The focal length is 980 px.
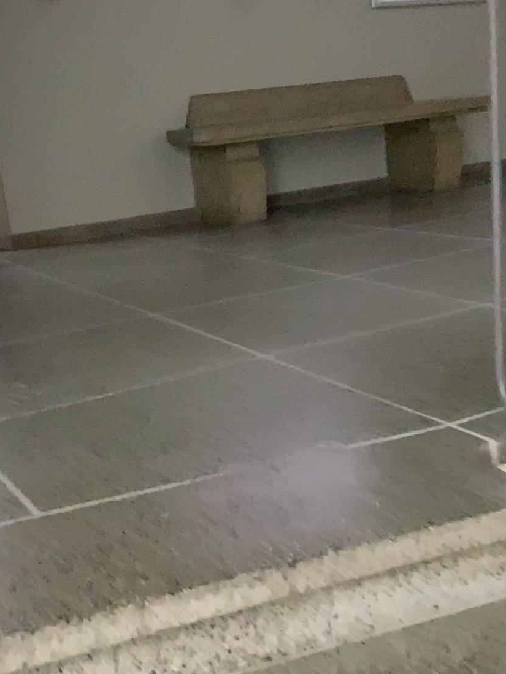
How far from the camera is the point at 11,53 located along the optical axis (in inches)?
180

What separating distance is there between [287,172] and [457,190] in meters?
0.86

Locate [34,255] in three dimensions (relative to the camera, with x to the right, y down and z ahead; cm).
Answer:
(-99, -37, 452)

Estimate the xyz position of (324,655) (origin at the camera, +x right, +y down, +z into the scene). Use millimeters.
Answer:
(100, 447, 1358)

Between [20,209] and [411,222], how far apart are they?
1830mm

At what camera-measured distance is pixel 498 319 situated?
2367mm

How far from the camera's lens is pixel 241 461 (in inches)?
66.2

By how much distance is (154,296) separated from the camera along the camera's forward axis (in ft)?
10.5

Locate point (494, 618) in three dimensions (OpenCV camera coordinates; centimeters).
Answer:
(35, 41, 141)

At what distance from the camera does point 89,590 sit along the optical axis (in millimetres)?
1278

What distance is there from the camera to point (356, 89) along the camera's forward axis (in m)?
5.03

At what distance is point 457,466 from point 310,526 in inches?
12.1

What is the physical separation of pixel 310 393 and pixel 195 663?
31.9 inches

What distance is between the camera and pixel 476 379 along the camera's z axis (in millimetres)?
2039

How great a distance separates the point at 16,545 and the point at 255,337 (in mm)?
1179

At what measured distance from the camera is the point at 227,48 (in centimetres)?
504

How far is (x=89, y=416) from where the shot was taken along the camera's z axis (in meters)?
2.01
